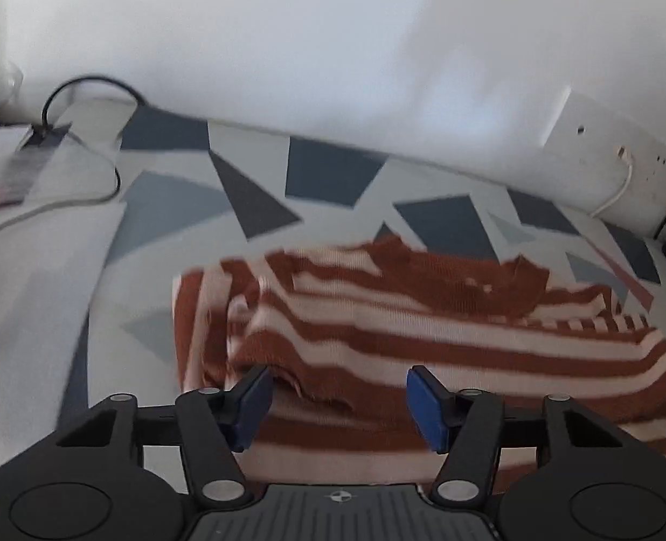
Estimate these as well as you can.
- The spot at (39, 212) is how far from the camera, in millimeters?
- 275 millimeters.
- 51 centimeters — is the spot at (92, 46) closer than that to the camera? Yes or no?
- Yes.
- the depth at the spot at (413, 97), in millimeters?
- 405 millimeters.
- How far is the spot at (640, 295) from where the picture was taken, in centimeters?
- 39.0 centimeters.
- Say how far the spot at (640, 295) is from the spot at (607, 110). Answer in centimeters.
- 23.6 centimeters.
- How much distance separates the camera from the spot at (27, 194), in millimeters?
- 285 millimeters.
